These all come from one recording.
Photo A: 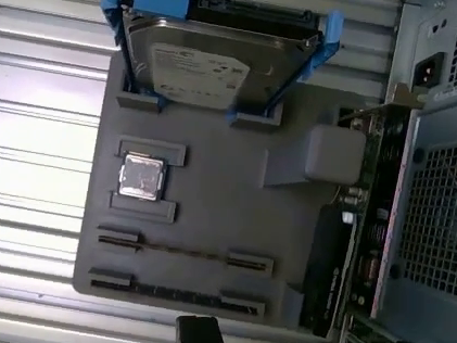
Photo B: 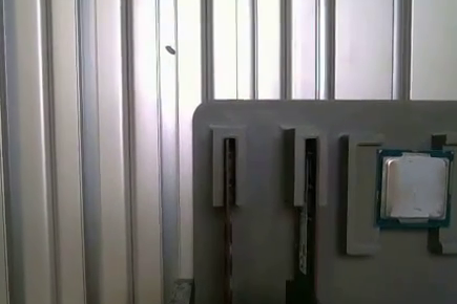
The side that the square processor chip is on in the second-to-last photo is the left.
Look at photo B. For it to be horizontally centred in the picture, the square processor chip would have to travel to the left.
